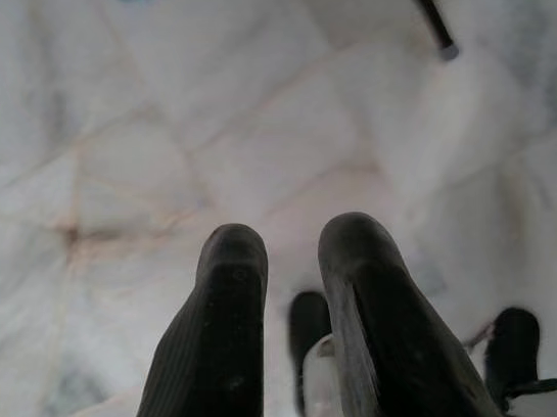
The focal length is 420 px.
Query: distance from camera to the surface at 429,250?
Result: 65.1 cm
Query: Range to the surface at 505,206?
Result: 65.8 cm
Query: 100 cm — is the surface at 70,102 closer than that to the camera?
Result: Yes
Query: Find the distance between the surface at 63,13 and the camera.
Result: 70.6 cm
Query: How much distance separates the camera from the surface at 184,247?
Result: 64.6 cm
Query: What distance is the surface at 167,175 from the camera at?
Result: 65.4 cm
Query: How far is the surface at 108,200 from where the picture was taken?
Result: 65.1 cm
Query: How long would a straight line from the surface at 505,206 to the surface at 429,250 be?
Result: 13.8 cm
